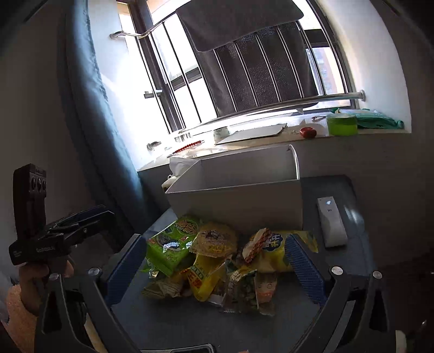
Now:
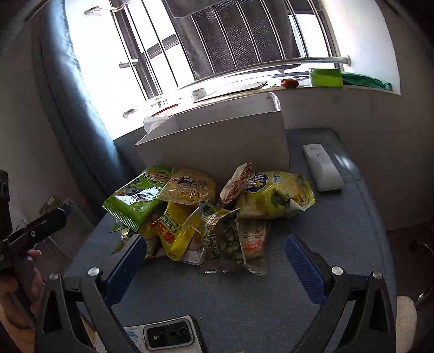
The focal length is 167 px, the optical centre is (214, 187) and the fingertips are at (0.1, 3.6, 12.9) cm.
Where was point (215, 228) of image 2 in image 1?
[237, 283]
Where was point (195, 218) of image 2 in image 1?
[220, 270]
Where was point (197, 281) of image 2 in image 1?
[218, 319]
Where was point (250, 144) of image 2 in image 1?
[270, 206]
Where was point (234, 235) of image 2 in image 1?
[251, 288]
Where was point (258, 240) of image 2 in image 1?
[269, 290]
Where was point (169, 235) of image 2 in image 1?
[197, 281]
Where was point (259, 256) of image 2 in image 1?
[269, 301]
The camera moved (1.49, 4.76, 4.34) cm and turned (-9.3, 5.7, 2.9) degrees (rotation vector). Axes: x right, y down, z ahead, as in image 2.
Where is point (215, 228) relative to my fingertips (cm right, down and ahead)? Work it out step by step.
Match in image 1: (237, 283)
Lens distortion: too large to triangulate
Depth: about 15.7 cm
Right of the camera = (x - centre x) * depth / focal length = (215 - 214) * 15.7 / 167 = 0.1 cm
Down from the camera = (y - centre y) * depth / focal length = (228 - 187) * 15.7 / 167 = 3.9 cm
Offset = (right, down, depth) - fingertips = (0.1, 3.9, 15.7) - (0.1, 3.6, 12.9) = (0.0, 0.3, 2.8) cm
Between the fingers? no
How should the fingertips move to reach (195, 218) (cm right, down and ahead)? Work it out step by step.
Match in image 1: (220, 270)
Lens distortion: too large to triangulate
Depth: about 20.5 cm
Right of the camera = (x - centre x) * depth / focal length = (195 - 214) * 20.5 / 167 = -2.3 cm
Down from the camera = (y - centre y) * depth / focal length = (218 - 187) * 20.5 / 167 = 3.8 cm
Offset = (right, down, depth) - fingertips = (-2.3, 3.8, 20.5) - (0.1, 3.6, 12.9) = (-2.4, 0.2, 7.6) cm
Between the fingers? no
